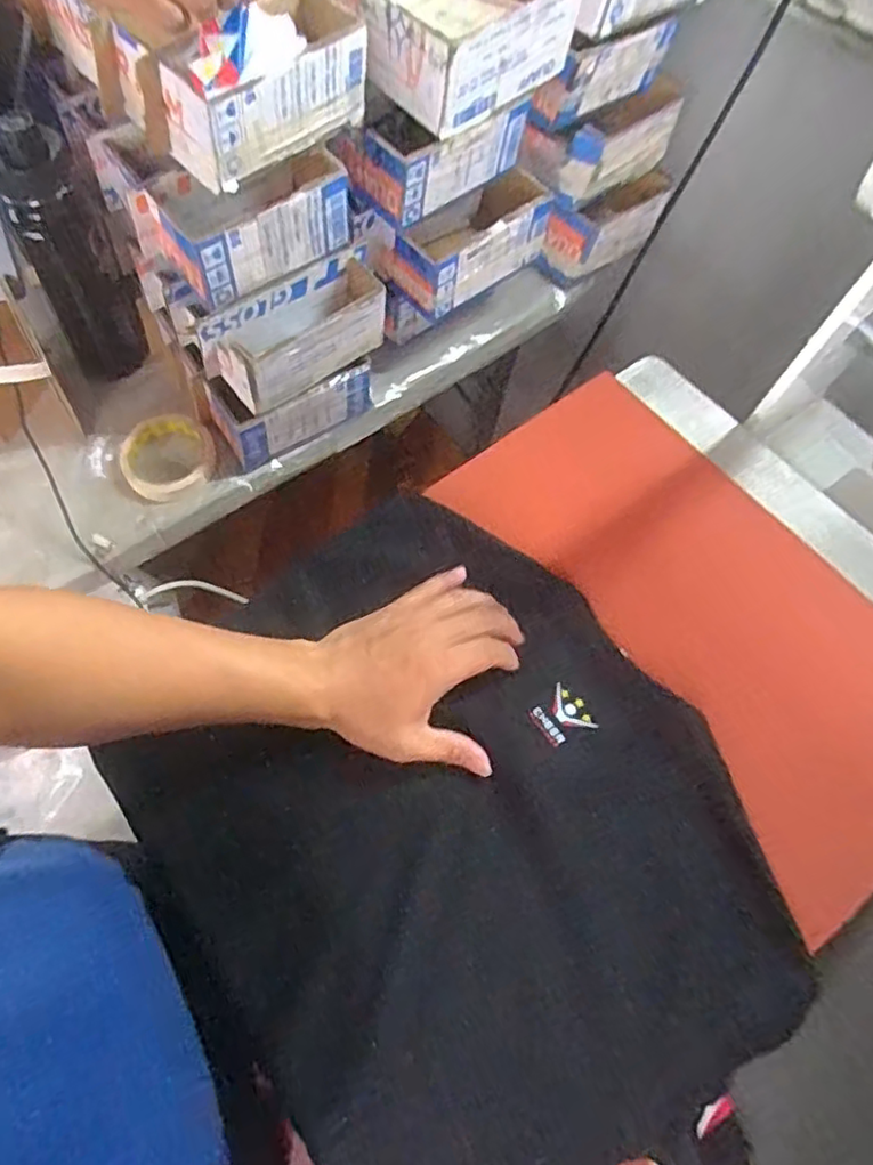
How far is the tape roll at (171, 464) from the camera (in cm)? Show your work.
Edge pixels: (117, 458), (214, 458)
Real span: about 10.3 cm
Span in pixels = 214 - 117 = 97 px
Focal length: about 720 px
Depth = focal length * real span / span in pixels = 720 * 10.3 / 97 = 76.5 cm
